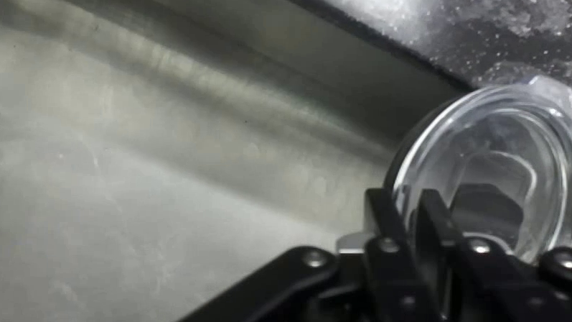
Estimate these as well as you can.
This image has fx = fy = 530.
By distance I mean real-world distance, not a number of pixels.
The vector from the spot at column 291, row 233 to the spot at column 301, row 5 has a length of 6.8 inches.
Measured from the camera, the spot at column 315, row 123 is 13.0 inches away.
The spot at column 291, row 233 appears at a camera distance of 13.2 inches.
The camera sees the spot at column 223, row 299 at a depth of 4.2 inches.
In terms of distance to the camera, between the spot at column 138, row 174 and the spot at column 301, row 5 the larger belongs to the spot at column 138, row 174.
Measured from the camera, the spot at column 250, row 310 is 4.0 inches away.
